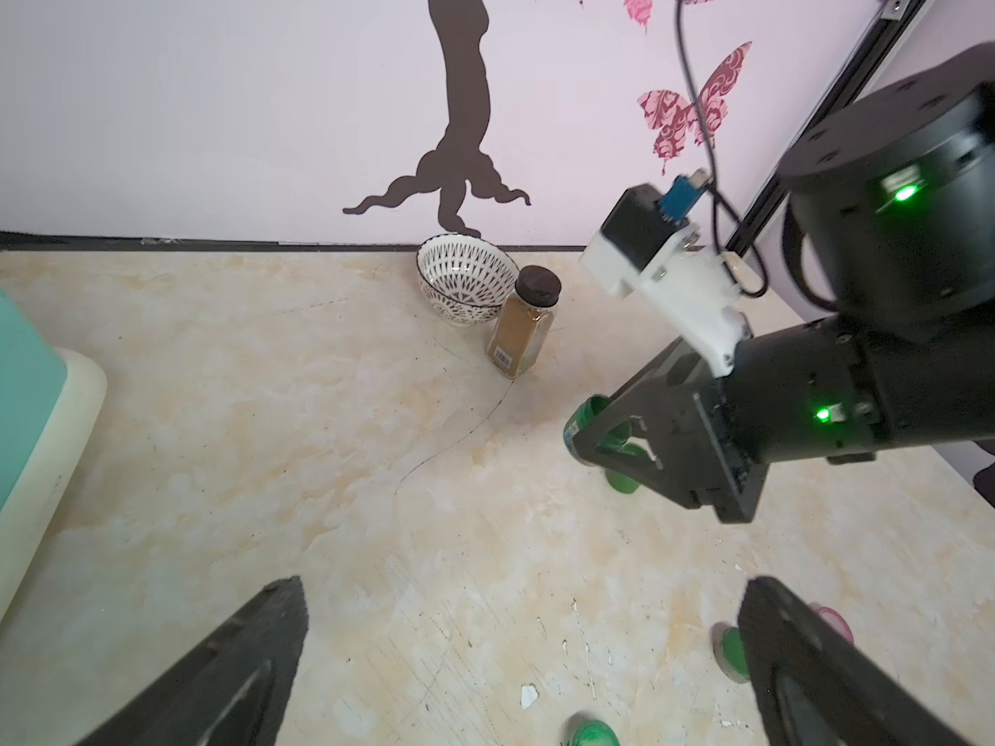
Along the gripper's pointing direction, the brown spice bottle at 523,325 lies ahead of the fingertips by 33.2 cm.
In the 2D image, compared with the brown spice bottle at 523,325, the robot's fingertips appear lower.
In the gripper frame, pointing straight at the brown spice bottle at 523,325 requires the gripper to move down.
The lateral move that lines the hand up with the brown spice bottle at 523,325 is 0.6 cm to the right.
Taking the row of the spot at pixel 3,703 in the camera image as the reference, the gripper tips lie above it.
